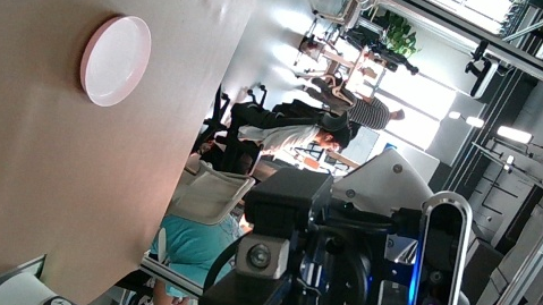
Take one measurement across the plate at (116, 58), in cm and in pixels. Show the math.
Physical size ≈ 18.3 cm
Opposite edges: (93, 102), (136, 17)
Apparent size = √((136 - 93)² + (102 - 17)²) = 95 px
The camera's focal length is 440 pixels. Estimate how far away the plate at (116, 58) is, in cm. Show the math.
Depth = focal length · physical size / apparent size = 440 · 18.3 / 95 = 84.8 cm
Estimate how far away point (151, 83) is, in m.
1.041
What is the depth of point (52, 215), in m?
0.917
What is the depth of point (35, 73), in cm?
68.5
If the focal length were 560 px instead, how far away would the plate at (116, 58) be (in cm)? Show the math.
Depth = focal length · physical size / apparent size = 560 · 18.3 / 95 = 107.9 cm
